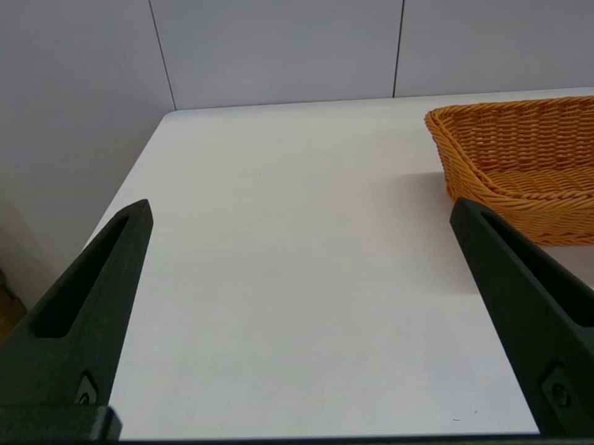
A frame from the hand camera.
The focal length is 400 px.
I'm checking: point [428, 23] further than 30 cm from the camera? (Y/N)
Y
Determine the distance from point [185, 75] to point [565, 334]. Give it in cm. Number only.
69.9
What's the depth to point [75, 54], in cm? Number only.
64.1
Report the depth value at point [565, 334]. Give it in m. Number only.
0.075
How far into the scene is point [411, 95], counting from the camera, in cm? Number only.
71.9
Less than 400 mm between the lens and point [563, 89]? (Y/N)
N
